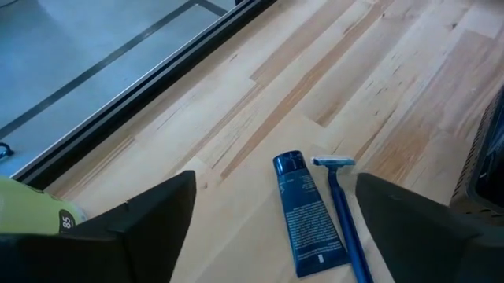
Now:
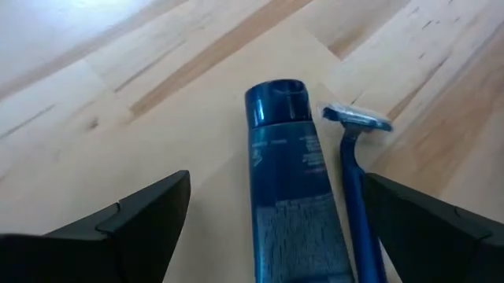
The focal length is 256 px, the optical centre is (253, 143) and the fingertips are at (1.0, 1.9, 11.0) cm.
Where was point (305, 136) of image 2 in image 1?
[302, 176]
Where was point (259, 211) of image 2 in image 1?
[287, 214]
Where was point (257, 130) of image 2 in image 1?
[281, 177]
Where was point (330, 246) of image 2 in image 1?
[324, 226]
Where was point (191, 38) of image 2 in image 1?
[242, 134]
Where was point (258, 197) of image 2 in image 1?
[286, 207]
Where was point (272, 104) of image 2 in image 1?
[285, 164]
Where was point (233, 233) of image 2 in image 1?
[278, 228]
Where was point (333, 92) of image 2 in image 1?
[322, 147]
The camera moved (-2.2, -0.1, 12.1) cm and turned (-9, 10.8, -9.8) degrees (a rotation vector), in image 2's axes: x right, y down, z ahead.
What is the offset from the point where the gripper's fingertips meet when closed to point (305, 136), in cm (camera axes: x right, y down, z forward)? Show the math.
In image 1: (302, 176)
Lens distortion: small
With the camera's turn undone = (302, 176) rotated by (9, -10.8, 9.8) degrees = (250, 139)
Parallax in x = 250 - 305 = -55 px
Pixels from centre = 250 - 253 = -3 px
Depth = (focal length * move right - pixels from centre * move ahead) / parallax = (256 * (-2.2) - (-3) * 12.1) / (-55) = (-563.2 - (-36.3)) / (-55) = -526.9 / (-55) = 9.6 cm
Right of the camera = (x - centre x) * depth / focal length = (305 - 253) * 9.6 / 256 = 1.9 cm
Down from the camera = (y - centre y) * depth / focal length = (136 - 143) * 9.6 / 256 = -0.3 cm
Offset = (right, down, depth) - fingertips = (1.9, -0.3, 9.6) - (1.0, 1.9, 11.0) = (0.9, -2.2, -1.4) cm
If I closed now, would that point be between the fingertips? no
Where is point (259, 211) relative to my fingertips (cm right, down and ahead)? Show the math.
In image 1: (287, 214)
Lens distortion: small
With the camera's turn undone = (287, 214) rotated by (9, -10.8, 9.8) degrees = (230, 173)
Parallax in y = 173 - 211 = -38 px
Pixels from centre = 173 - 143 = 30 px
Depth = (focal length * move down - pixels from centre * move ahead) / parallax = (256 * (-0.1) - 30 * 12.1) / (-38) = (-25.6 - 363) / (-38) = -388.6 / (-38) = 10.2 cm
Right of the camera = (x - centre x) * depth / focal length = (259 - 253) * 10.2 / 256 = 0.2 cm
Down from the camera = (y - centre y) * depth / focal length = (211 - 143) * 10.2 / 256 = 2.7 cm
Offset = (right, down, depth) - fingertips = (0.2, 2.7, 10.2) - (1.0, 1.9, 11.0) = (-0.8, 0.8, -0.8) cm
If I closed now, would that point be between the fingertips? yes
